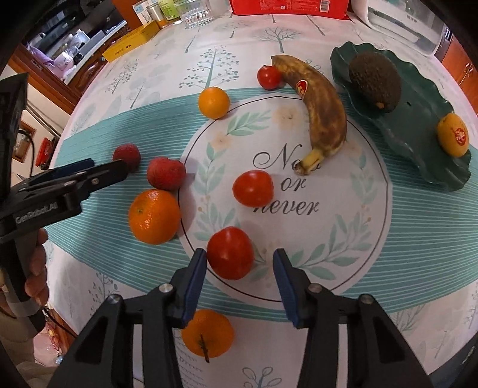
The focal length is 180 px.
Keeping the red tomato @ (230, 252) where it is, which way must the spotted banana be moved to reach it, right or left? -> left
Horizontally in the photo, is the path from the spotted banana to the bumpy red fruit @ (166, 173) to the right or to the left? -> left
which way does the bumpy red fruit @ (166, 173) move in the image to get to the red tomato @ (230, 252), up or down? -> down
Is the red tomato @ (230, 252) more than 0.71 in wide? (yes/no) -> yes
